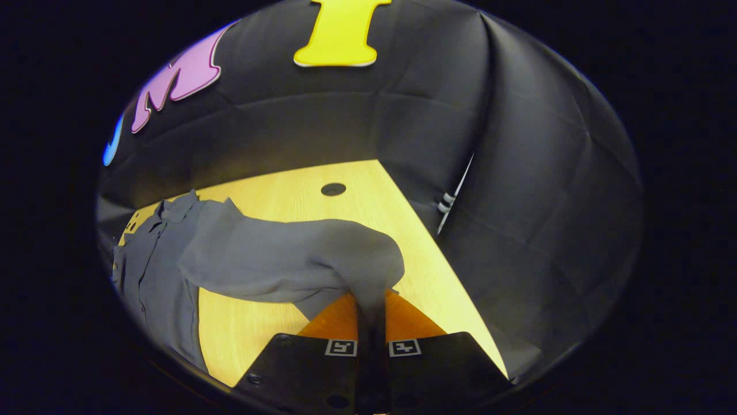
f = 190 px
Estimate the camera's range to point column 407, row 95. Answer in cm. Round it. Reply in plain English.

Point column 407, row 95 lies at roughly 35 centimetres from the camera.

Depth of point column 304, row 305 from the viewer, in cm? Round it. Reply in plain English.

The camera is separated from point column 304, row 305 by 18 centimetres.

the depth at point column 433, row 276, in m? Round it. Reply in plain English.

Point column 433, row 276 is at a depth of 0.22 metres.

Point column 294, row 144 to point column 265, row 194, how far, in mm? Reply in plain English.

In the real scene, point column 294, row 144 and point column 265, row 194 are separated by 156 millimetres, point to point.

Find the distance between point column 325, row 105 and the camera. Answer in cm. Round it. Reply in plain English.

In this image, the depth of point column 325, row 105 is roughly 34 centimetres.

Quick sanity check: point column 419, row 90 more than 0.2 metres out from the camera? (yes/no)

yes

